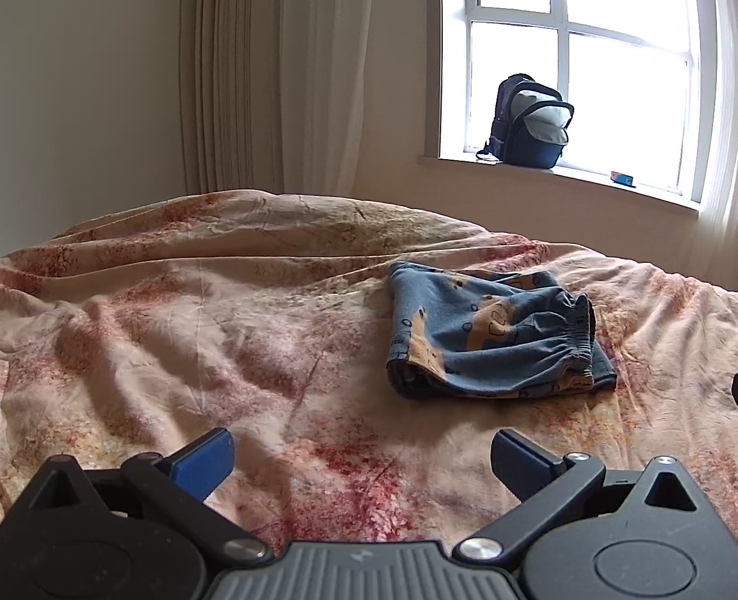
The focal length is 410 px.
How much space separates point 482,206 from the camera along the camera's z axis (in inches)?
67.06

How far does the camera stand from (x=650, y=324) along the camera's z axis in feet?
1.33

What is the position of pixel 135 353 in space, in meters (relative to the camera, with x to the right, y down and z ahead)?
(-0.225, 0.047, 0.341)

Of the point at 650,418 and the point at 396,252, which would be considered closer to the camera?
the point at 650,418

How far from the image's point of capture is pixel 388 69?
1.61m

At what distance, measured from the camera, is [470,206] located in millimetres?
1723

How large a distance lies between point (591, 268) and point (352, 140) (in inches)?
56.42

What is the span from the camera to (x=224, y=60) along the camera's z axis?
1.70 metres

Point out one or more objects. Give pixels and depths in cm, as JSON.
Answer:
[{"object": "small blue box", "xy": [623, 178], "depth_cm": 162.3}, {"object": "backpack", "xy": [530, 121], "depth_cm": 155.8}, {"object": "bed", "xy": [142, 338], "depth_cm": 36.5}, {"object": "pants", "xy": [495, 338], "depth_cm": 34.3}]

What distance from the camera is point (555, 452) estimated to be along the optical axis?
25.2 centimetres

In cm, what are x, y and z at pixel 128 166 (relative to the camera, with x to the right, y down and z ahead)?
(-119.7, -69.7, 169.3)

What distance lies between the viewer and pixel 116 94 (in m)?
1.50

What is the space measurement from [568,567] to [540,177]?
1.78 metres

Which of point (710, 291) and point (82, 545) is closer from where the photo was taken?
point (82, 545)

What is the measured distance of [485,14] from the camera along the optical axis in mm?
1928

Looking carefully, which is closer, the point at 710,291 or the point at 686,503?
the point at 686,503

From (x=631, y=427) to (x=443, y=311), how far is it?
0.662 feet

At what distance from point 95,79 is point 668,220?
265.8 centimetres
